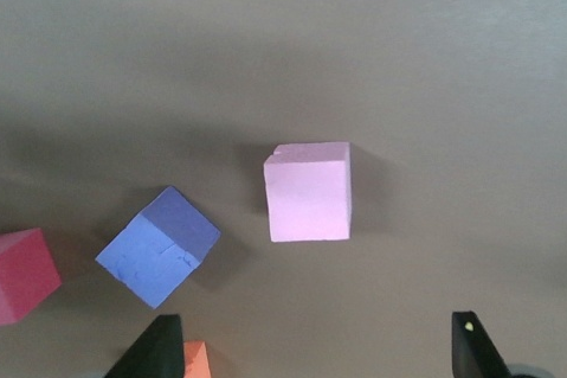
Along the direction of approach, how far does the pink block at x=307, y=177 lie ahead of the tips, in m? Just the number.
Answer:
0.172
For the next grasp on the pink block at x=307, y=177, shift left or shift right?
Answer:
left
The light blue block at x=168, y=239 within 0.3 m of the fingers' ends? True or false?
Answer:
true
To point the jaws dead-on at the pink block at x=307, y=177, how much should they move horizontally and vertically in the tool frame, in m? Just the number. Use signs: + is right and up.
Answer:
-0.018, 0.022
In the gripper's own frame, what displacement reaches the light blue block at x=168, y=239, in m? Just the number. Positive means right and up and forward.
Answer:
-0.126, -0.029, 0.187
